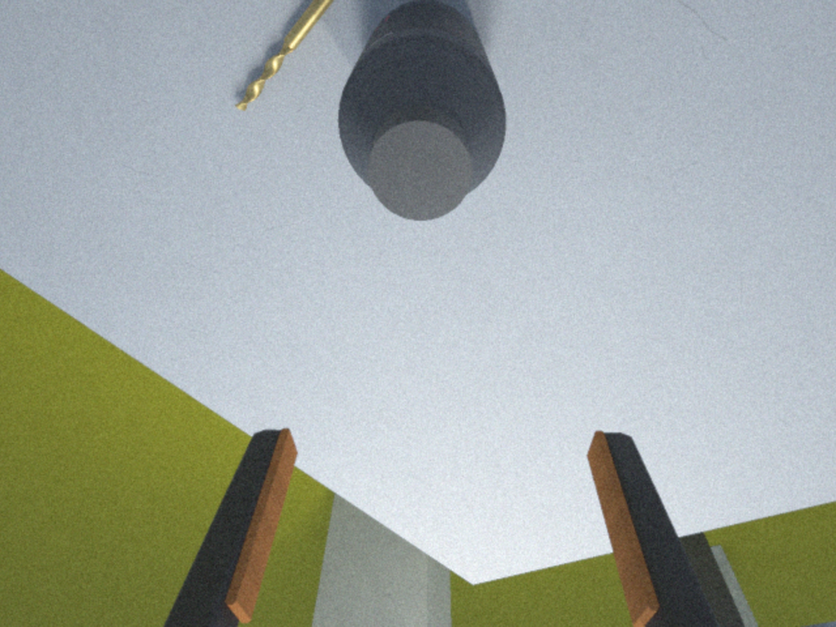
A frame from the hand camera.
Q: Where's the drill bit relative to the claw, left or right?
A: Pretty sure it's left.
Q: Hey, is the hand aimed at the point at [572, 133] to within about 5 cm?
A: no
Q: In gripper-forward terms, how far away is the bottle from the tips in cm?
A: Looks like 7.1 cm.
Q: Is the point at [350, 141] positioned less than 4.9 cm from the arm's fingertips?
A: no
Q: gripper pushed 8 cm where it points... still short of the drill bit?
A: yes
Q: What is the remaining forward travel for the fingers to reach the point at [572, 133] in cm?
A: Close to 18.3 cm.
